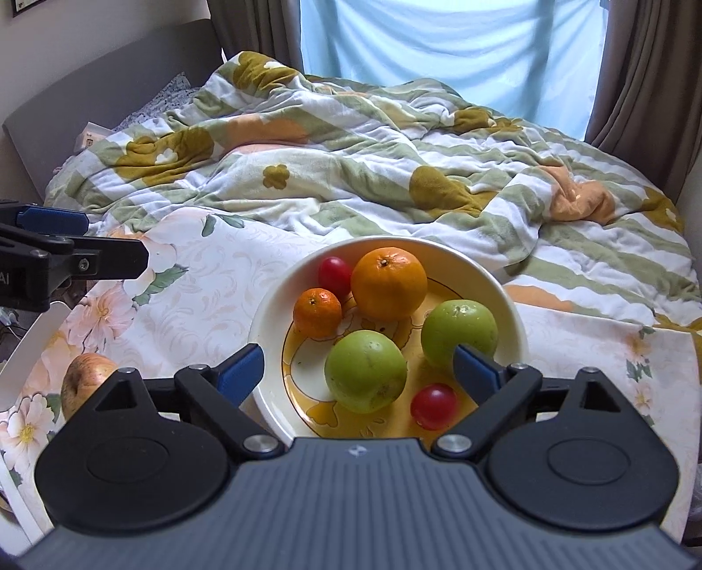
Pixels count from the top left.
Between the cream bowl at pixel (506, 304) and point (329, 13), the one more in the foreground is the cream bowl at pixel (506, 304).
The distance from the camera to the floral cloth at pixel (196, 300) is 0.286 m.
Measured from the camera, the rumpled striped blanket at pixel (395, 175) is 0.632 m away.
From where the picture was taken, the mandarin at pixel (316, 311) is about 0.233 m away.
The cream bowl at pixel (506, 304) and the floral cloth at pixel (196, 300) sit about 0.267 m from each other.
Between the rumpled striped blanket at pixel (395, 175) and point (239, 122), the distance is 0.474 m.
Of point (585, 303) and point (460, 494), the camera is closer to point (460, 494).
The camera is separated from point (138, 210) by 0.695 m.
